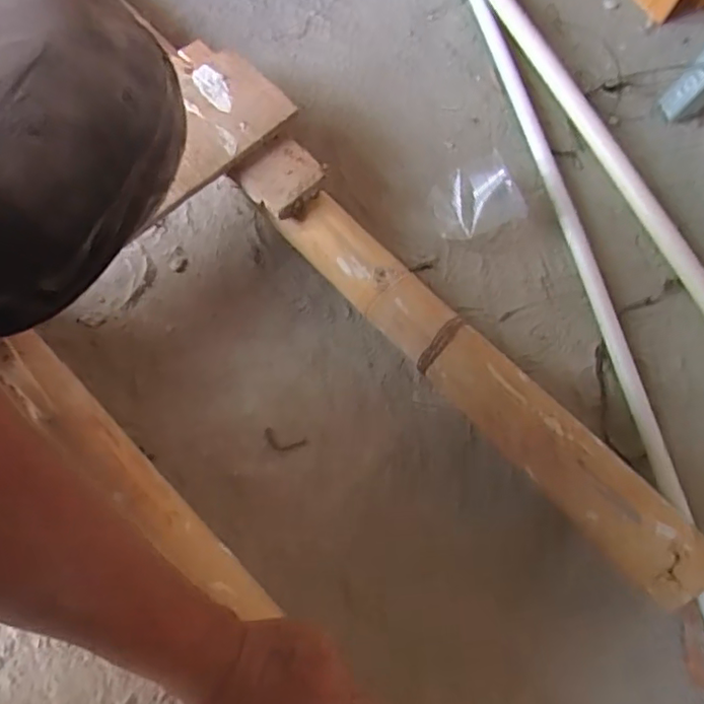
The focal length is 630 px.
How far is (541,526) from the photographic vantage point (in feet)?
1.69

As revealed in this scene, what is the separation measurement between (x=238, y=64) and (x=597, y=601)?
1.829 ft

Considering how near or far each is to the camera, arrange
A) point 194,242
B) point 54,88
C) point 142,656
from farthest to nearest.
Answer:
point 194,242 > point 142,656 > point 54,88

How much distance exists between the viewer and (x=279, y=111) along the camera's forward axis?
55.0 centimetres

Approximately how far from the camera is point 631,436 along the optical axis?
0.55 meters

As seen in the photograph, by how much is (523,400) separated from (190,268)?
0.35m

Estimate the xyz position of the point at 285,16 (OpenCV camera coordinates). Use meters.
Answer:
(-0.075, -0.380, 0.708)

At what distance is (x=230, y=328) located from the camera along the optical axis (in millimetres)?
607

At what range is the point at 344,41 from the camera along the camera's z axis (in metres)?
0.69

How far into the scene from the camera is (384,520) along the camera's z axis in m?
0.54

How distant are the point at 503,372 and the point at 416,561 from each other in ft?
0.57

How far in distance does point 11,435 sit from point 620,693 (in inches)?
18.76

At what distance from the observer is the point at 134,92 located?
0.853 ft

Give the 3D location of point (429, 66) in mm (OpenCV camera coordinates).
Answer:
(84, -308, 676)

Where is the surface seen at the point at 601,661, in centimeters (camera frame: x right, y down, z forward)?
(19.7, 24.5, 49.4)

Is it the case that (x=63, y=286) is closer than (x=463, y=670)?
Yes

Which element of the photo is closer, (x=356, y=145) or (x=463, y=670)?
(x=463, y=670)

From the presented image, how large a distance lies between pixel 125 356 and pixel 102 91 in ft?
1.26

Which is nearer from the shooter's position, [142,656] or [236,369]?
[142,656]

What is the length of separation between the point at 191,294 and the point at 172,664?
356 mm

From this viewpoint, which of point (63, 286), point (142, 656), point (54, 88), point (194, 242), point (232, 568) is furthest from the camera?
point (194, 242)

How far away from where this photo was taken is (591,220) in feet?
2.02

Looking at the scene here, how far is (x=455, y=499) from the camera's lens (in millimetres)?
536
